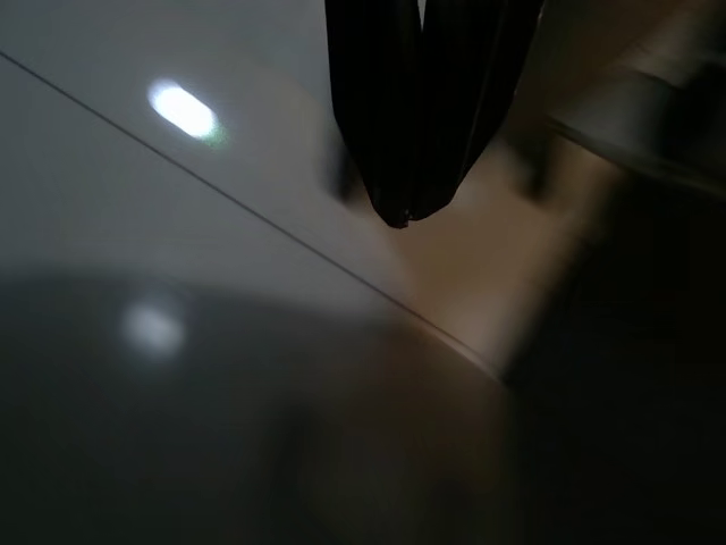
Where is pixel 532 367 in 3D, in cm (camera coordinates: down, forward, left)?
(15.6, 80.6, -30.5)

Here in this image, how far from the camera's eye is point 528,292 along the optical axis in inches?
30.74

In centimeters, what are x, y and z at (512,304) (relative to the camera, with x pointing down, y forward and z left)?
(4.2, 78.0, -25.9)

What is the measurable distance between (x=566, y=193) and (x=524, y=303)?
20.2 centimetres

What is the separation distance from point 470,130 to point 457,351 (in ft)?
2.398

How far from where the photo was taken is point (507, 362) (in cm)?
79.6

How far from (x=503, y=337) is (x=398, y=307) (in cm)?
19.9

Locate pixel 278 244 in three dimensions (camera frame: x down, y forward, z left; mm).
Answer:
(-54, 675, 128)

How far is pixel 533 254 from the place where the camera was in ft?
2.539

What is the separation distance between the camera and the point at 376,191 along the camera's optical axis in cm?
9.7

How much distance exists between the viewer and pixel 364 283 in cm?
71.9

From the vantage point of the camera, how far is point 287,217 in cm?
67.2

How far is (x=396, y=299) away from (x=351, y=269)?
0.092 metres

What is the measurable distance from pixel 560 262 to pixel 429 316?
254 mm

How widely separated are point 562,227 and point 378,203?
75.7cm

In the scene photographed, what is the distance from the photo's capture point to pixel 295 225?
67.6 cm

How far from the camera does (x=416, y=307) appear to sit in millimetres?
747

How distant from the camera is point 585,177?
767 millimetres
